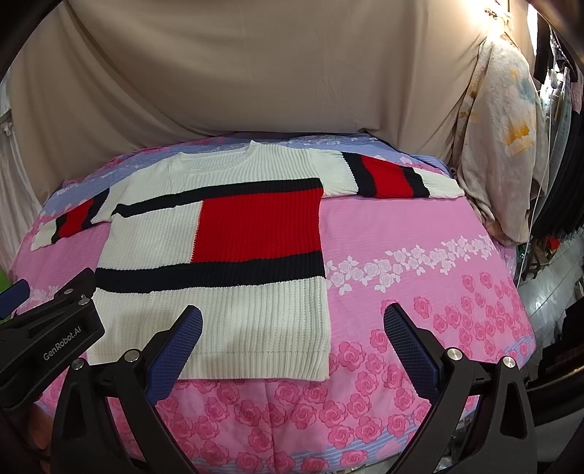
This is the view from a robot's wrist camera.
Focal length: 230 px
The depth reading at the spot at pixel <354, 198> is 0.459 metres.
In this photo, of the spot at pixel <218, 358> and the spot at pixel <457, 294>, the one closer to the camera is the spot at pixel <218, 358>.
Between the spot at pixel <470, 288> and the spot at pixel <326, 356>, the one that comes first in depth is the spot at pixel <326, 356>.
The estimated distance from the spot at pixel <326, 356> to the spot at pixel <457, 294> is 0.265 metres.
